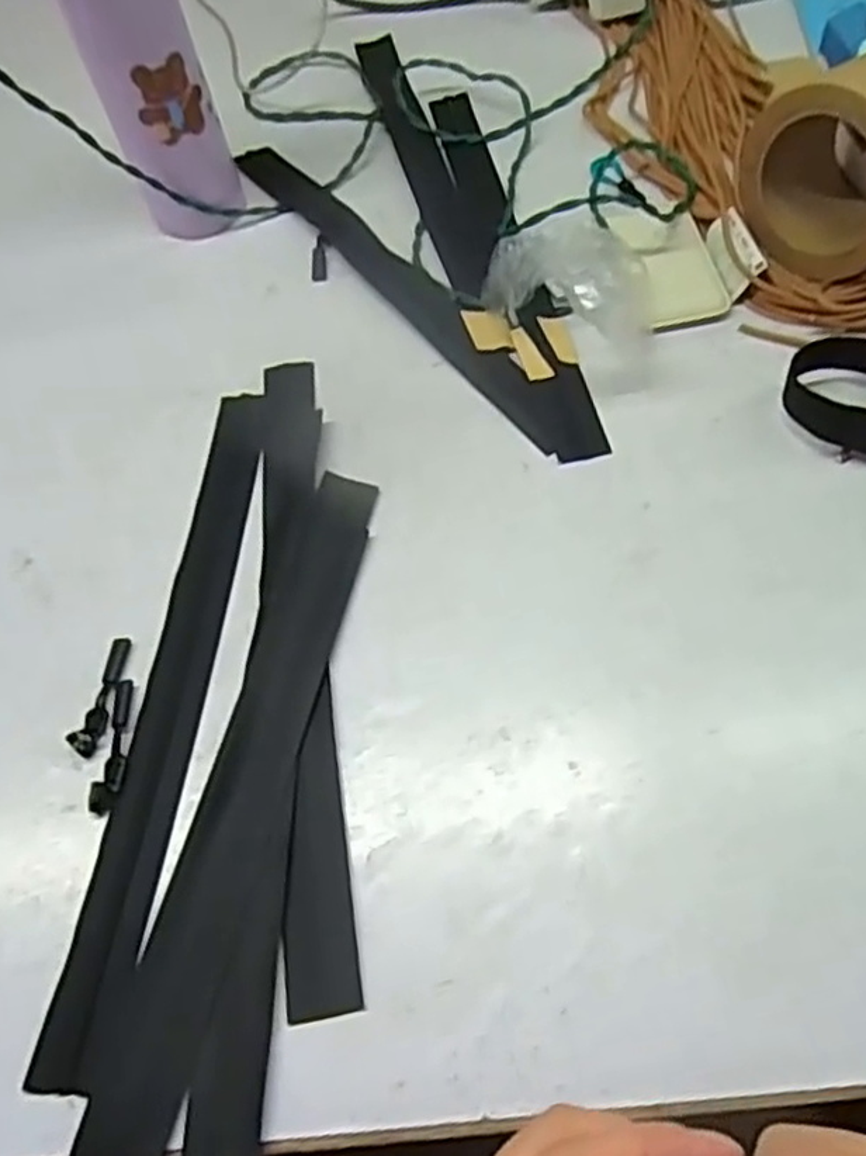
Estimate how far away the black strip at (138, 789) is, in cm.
43.1
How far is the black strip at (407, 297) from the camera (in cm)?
56.1
